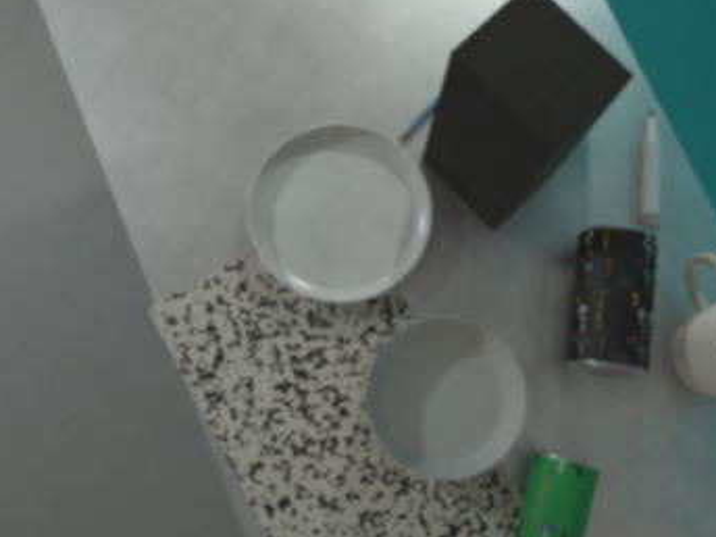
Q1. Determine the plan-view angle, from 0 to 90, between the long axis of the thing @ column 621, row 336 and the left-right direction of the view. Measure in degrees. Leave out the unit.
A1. 82

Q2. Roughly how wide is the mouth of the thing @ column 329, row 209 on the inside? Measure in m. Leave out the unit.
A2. 0.161

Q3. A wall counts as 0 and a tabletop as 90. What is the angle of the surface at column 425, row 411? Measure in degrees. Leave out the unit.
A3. 90

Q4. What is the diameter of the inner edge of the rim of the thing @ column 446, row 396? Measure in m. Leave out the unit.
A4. 0.133

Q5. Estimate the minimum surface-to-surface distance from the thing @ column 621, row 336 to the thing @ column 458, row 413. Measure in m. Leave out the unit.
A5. 0.039

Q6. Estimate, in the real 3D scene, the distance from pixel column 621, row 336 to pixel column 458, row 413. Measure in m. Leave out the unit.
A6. 0.151

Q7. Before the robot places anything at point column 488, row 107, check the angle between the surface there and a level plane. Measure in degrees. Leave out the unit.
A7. 90

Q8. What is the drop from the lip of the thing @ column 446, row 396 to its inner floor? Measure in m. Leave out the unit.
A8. 0.027

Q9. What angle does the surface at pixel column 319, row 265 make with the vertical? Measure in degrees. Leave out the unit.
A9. 90

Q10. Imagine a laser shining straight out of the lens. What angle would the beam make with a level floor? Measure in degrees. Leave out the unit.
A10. 78

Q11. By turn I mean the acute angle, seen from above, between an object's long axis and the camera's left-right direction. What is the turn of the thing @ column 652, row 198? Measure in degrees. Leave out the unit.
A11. 85

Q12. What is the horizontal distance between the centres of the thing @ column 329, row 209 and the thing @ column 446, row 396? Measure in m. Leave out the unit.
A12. 0.187

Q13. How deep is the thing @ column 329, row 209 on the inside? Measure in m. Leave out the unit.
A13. 0.013

